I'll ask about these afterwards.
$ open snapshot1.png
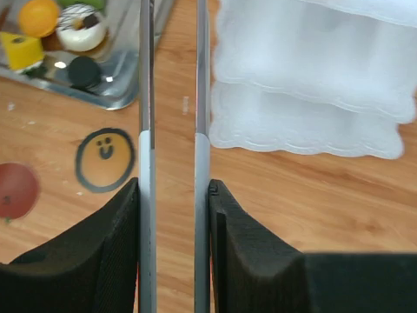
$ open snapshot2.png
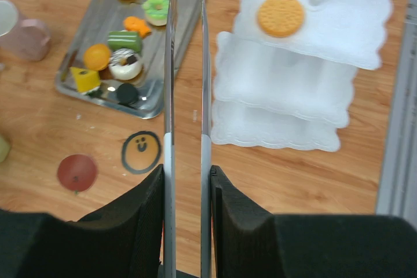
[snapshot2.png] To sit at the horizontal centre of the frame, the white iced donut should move right.
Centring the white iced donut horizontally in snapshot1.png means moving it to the right.
